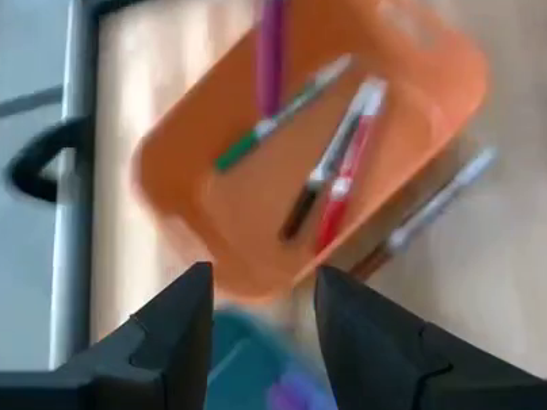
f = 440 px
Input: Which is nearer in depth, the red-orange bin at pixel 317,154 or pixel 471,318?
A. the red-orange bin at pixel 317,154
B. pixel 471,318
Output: B.
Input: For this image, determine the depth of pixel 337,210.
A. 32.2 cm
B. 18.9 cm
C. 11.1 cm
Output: A.
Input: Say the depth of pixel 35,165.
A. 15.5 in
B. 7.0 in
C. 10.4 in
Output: A.
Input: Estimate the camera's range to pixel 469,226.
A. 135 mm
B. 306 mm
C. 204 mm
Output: B.
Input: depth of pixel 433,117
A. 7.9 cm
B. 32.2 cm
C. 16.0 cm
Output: B.
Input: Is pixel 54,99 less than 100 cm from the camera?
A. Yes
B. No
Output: B.
